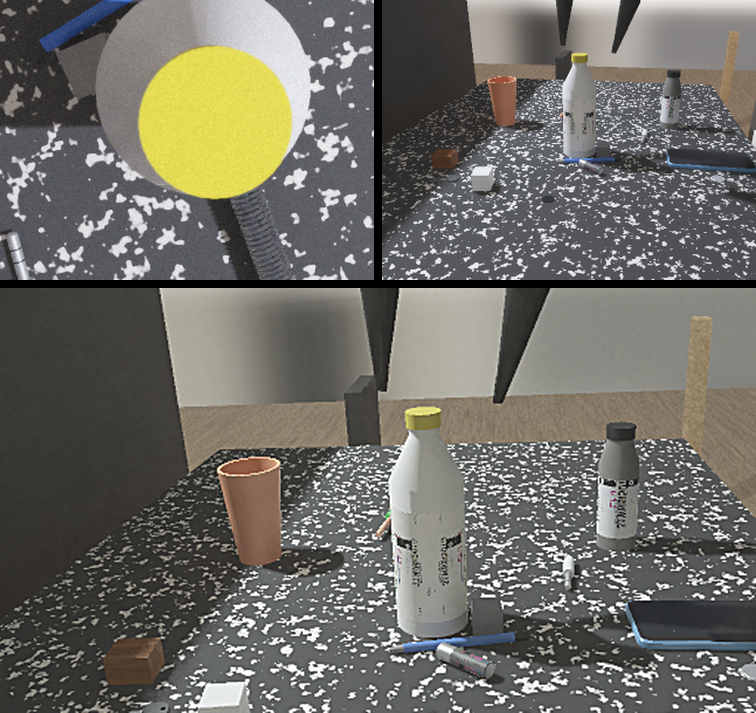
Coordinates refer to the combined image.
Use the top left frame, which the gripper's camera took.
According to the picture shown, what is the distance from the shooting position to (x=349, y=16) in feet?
0.965

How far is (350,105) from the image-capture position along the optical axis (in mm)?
304

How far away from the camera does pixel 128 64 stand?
0.142 m

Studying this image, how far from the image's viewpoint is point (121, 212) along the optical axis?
31.5 cm

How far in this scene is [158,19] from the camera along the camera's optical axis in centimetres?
14.3

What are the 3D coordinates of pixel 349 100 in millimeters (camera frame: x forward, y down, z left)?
(303, -23, -93)

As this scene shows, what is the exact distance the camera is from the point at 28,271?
12.64 inches

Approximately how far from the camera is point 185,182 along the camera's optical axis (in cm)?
10.6

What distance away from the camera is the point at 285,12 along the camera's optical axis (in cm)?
29.3

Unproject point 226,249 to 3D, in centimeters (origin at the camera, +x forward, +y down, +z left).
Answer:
(32.0, 6.5, -2.4)

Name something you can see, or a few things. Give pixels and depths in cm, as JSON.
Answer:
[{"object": "bottle", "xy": [203, 92], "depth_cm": 10.3}, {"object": "pen", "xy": [117, 0], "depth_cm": 28.4}, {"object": "block", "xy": [83, 64], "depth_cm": 27.2}]
